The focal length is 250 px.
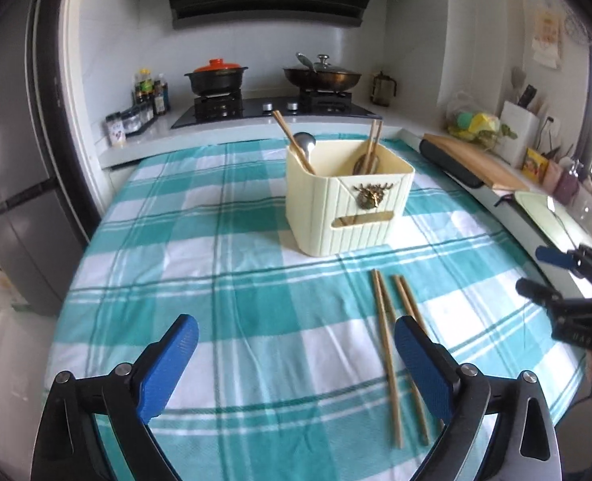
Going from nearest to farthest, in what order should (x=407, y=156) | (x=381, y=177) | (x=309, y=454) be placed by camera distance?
1. (x=309, y=454)
2. (x=381, y=177)
3. (x=407, y=156)

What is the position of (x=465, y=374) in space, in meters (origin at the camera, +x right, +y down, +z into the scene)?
(0.059, 0.046, 0.061)

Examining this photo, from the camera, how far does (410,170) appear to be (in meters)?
0.310

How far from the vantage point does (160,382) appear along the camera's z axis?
6.9 cm

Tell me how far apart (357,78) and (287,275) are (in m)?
0.889

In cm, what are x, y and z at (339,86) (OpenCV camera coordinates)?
(16.6, -58.7, 80.3)

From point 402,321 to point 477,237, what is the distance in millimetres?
427

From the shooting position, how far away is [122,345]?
0.221m

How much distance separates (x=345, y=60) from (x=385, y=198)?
3.746 ft

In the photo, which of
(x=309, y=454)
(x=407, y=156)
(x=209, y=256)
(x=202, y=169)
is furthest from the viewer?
(x=407, y=156)

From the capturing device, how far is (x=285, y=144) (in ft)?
2.178

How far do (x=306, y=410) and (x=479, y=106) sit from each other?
1.110 meters

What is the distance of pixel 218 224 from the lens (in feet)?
1.281

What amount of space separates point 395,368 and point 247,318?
17.4 centimetres

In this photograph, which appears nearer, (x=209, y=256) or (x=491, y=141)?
(x=209, y=256)

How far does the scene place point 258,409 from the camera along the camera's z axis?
0.621ft

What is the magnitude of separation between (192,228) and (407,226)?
366 mm

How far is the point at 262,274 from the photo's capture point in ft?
1.040

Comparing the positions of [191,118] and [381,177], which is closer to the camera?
[381,177]

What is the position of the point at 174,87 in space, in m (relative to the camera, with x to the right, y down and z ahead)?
(-0.583, -0.748, 0.924)

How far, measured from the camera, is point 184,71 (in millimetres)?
892

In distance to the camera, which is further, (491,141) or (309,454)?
(491,141)

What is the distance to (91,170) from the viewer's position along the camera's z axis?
53.5 cm
